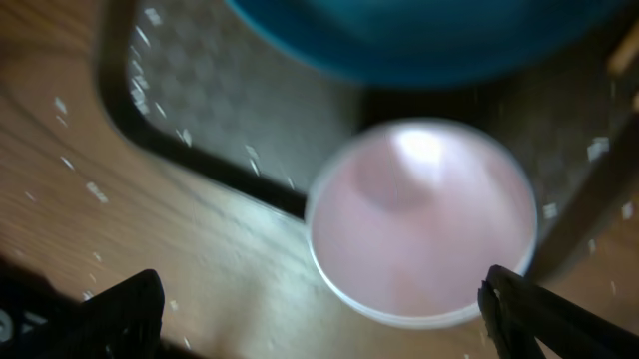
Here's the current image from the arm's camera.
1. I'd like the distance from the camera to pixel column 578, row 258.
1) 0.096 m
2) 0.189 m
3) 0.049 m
2
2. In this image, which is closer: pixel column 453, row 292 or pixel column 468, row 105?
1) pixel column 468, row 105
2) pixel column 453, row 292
2
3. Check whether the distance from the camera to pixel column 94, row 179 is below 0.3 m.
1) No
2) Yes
2
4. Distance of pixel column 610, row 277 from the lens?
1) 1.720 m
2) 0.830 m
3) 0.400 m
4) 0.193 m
4
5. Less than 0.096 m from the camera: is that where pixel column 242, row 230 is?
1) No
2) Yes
1
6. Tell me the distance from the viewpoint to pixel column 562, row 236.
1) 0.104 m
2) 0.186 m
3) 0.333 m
2
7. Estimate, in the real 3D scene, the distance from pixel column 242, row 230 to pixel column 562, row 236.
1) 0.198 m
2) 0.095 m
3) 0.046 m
1
